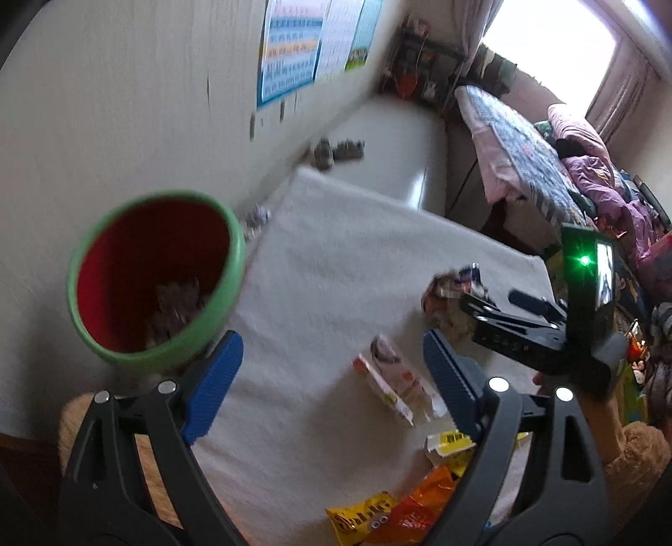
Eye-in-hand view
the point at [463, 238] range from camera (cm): 39.0
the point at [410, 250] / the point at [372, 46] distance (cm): 167.6
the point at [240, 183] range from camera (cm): 75.4
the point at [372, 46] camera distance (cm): 123.9
